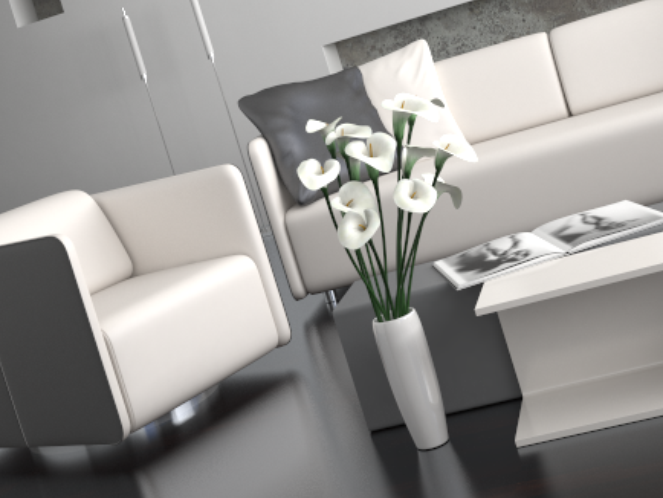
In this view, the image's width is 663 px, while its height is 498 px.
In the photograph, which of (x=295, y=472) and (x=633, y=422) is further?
(x=295, y=472)

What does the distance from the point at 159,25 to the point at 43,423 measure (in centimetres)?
386

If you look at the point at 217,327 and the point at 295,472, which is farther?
the point at 217,327

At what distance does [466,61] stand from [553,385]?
7.62 ft

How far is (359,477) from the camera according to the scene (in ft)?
10.3

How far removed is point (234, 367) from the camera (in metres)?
4.15

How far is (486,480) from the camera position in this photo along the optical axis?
287 cm

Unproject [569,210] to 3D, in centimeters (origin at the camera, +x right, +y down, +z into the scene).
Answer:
(82, -14, 469)

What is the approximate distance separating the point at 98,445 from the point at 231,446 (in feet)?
1.97

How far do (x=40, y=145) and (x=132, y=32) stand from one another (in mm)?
986

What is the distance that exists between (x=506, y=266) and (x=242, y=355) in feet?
4.05

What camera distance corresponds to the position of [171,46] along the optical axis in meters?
7.46

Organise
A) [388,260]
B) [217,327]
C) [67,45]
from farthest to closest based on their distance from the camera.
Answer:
[67,45] → [388,260] → [217,327]

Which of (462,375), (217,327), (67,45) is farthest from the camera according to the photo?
(67,45)

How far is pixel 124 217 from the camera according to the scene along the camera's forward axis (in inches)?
181

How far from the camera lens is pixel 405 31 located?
24.3 feet

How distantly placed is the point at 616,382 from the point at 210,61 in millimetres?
4670

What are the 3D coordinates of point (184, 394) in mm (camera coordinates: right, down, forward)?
(-428, 416, 3987)

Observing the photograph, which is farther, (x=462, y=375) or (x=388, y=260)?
(x=388, y=260)

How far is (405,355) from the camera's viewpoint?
10.2 ft

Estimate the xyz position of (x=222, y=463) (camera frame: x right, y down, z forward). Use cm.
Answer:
(-28, 54, 354)

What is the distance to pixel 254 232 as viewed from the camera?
14.0 ft

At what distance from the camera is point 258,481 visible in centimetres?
331
